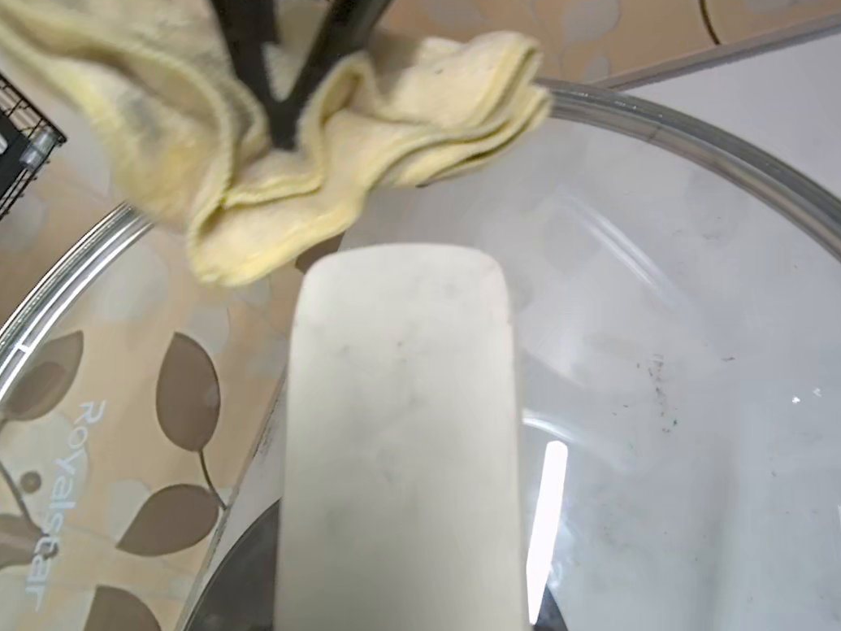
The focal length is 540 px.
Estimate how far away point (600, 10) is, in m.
0.558
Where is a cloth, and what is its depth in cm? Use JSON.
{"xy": [382, 137], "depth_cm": 15.5}
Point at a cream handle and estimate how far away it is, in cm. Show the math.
Position in the image: (398, 492)
Endpoints: (278, 538), (525, 538)
Size in pixels = 525 − 278 = 247 px
Actual size ≈ 3.5 cm
Distance from the camera = focal length × actual size ÷ size in pixels = 540 × 3.5 ÷ 247 = 7.7 cm
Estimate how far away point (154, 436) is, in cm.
53.8
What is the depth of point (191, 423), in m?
0.569
